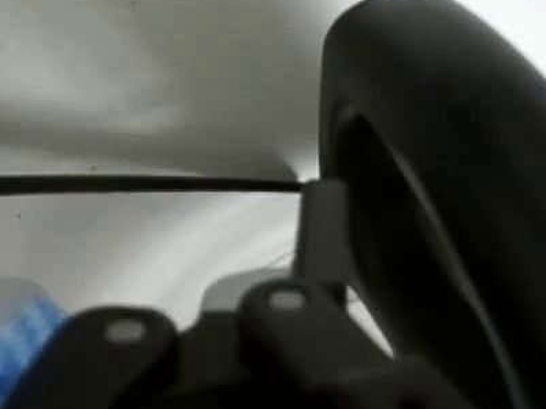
Input: Roughly how far is pixel (82, 296) from pixel (223, 93) in the actual scene? Tell me briefly.
Output: My estimate is 2.3 inches.
Input: If I'm looking through this camera, how far away is pixel (471, 227)? Tell me briefly.
Output: It's 6.0 inches away.
Input: Pixel (82, 296) is how far from the camera? Tell me briefly.
Output: Maybe 9.5 inches.
